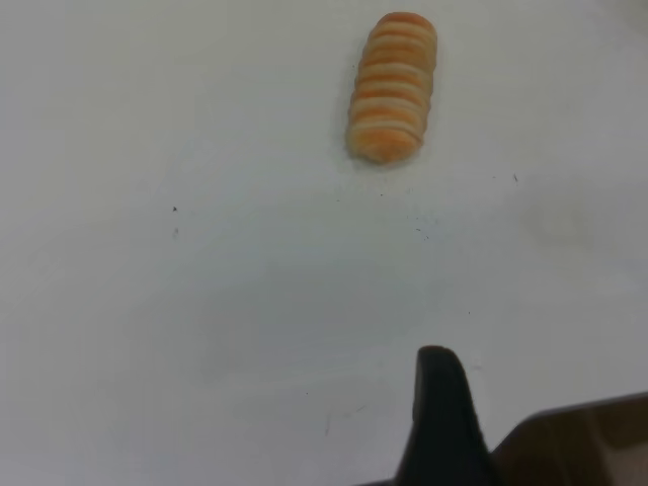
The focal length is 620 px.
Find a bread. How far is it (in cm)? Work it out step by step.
Location: (390, 100)
Edges: (356, 80), (430, 95)
Size in pixels = sqrt((430 - 356)^2 + (95 - 80)^2) = 76 px
True size ≈ 6.2 cm
Depth = focal length * true size / size in pixels = 620 * 6.2 / 76 = 50.6 cm
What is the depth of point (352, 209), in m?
0.489
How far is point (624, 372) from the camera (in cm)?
42.3
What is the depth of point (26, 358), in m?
0.443
